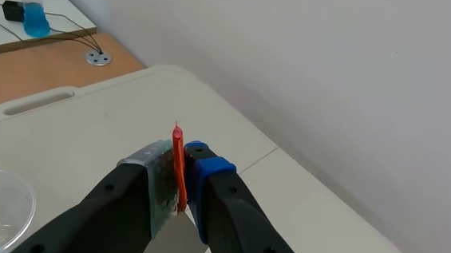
Question: how long the blue liquid @ [36, 25] in real life
Answer in centimeters. Digits only.
Answer: 9.1

Question: Teleop here, how wide is the blue liquid @ [36, 25] so I can set the jaws, in centimeters? Digits only.
Answer: 5.9

Question: Depth to the blue liquid @ [36, 25], please. Answer in centimeters. Digits only.
Answer: 88.8

